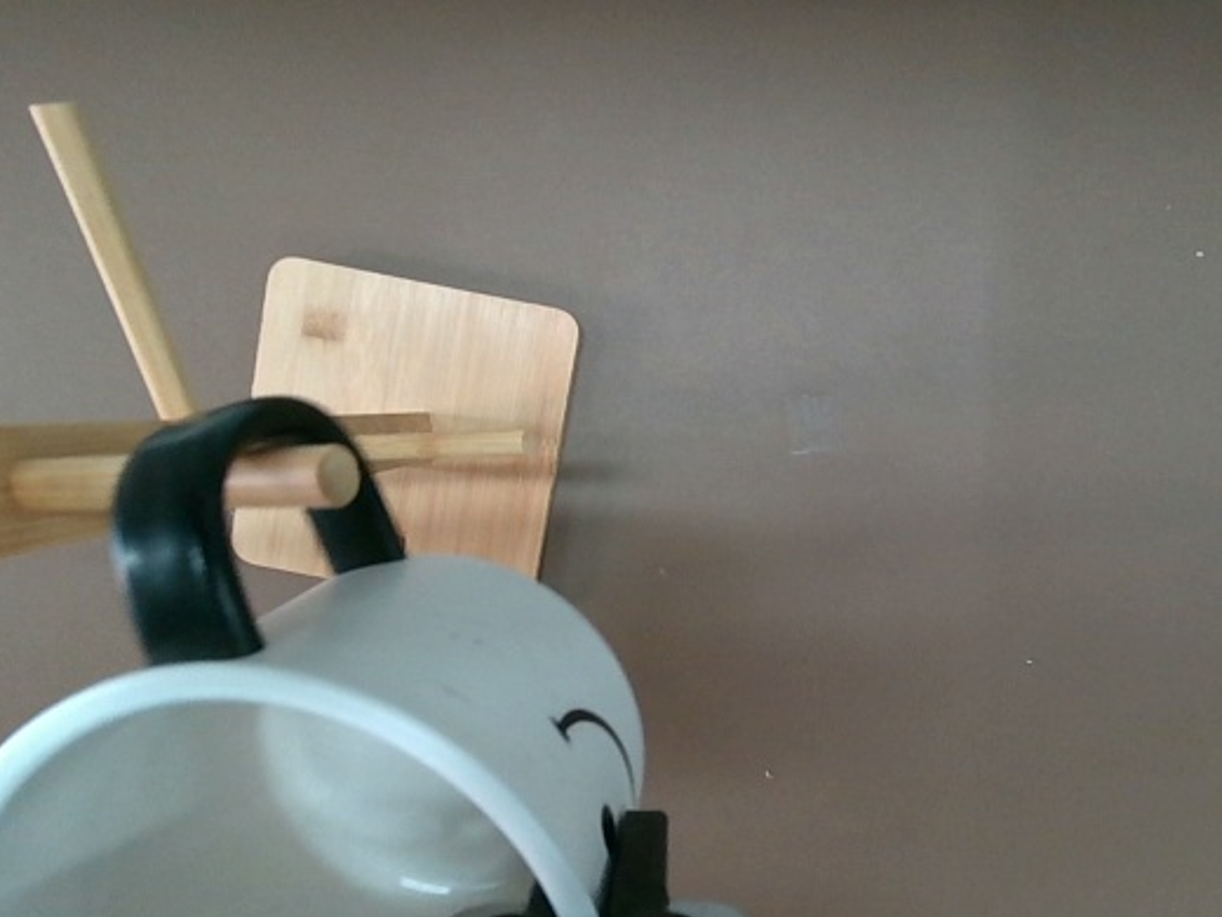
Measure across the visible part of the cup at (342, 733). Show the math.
Real size ≈ 9.9 cm
Opposite edges: (13, 737), (640, 731)
Size in the image = √((640 - 13)² + (737 - 731)²) = 627 px
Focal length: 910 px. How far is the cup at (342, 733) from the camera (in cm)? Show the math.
Depth = focal length · real size / size in the image = 910 · 9.9 / 627 = 14.4 cm
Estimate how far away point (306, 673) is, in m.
0.119
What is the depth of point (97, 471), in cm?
17.2
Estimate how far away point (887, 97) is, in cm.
45.6
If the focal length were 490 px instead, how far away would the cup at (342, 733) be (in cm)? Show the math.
Depth = focal length · real size / size in the image = 490 · 9.9 / 627 = 7.7 cm
